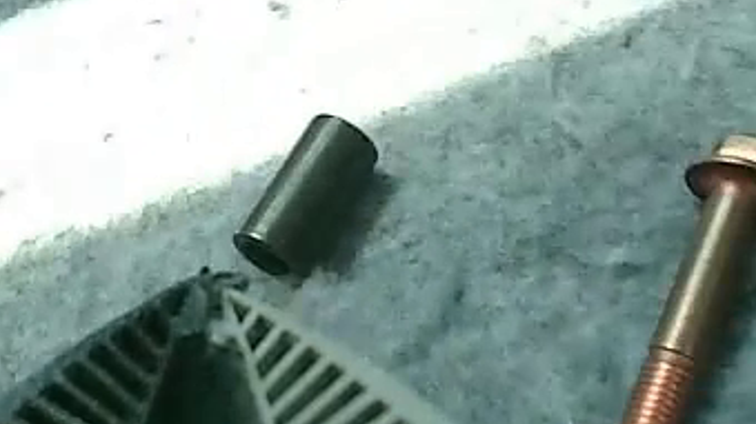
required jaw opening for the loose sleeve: 19 millimetres
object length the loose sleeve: 37 millimetres
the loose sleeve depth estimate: 215 millimetres
